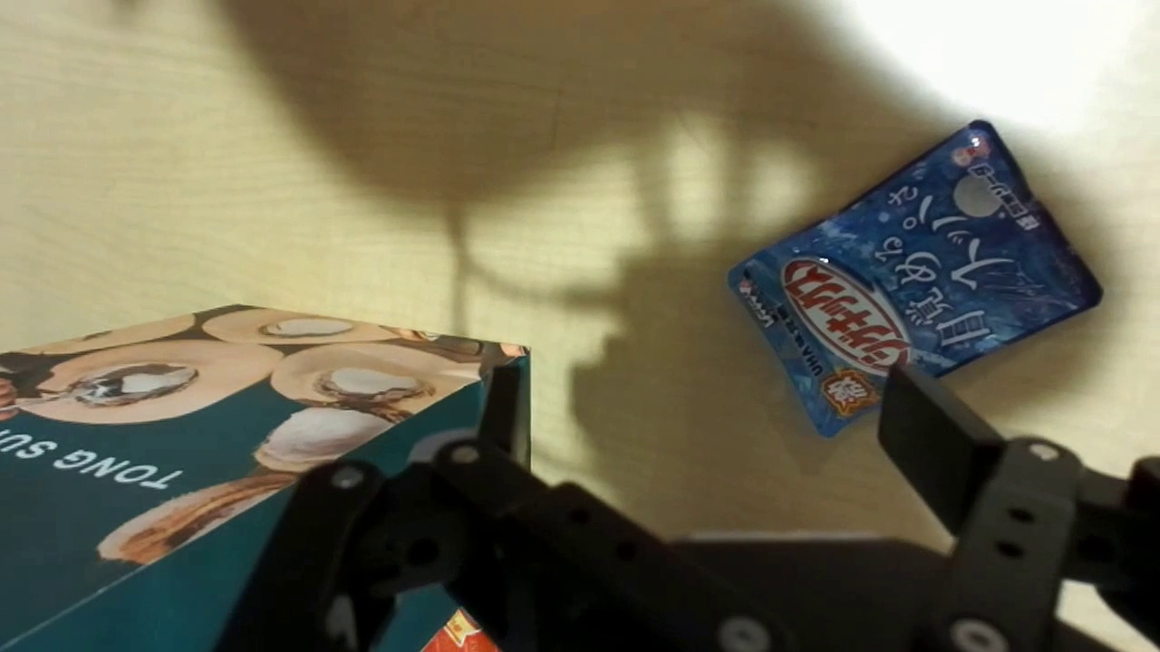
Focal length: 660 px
Hey, how wide's the packet, in cm? Just the number. -> 8.2
Any idea how far the table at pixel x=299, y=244 is from the packet at pixel x=915, y=273, in cm? Just the number. -> 33.5
Please identify which of the packet and the table is nearest the camera. -> packet
How far does the green bag lie from the point of view of this shot, in cm? Just the number. -> 19.8
